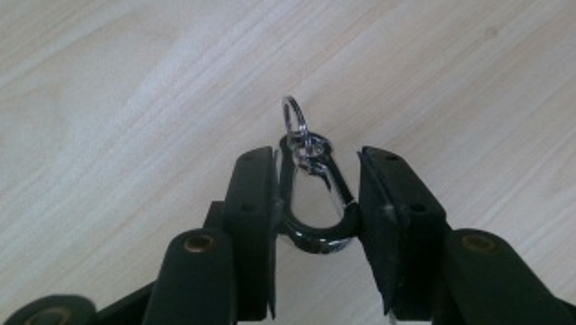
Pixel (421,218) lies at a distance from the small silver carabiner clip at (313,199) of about 105 mm.
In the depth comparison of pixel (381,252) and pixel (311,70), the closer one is pixel (381,252).
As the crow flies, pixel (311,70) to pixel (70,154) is 109 mm.
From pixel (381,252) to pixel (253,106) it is 103 mm.
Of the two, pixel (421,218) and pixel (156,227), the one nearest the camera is pixel (421,218).
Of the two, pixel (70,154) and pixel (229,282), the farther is pixel (70,154).
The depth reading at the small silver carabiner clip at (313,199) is 180 mm.
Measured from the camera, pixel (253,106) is 173 mm away.
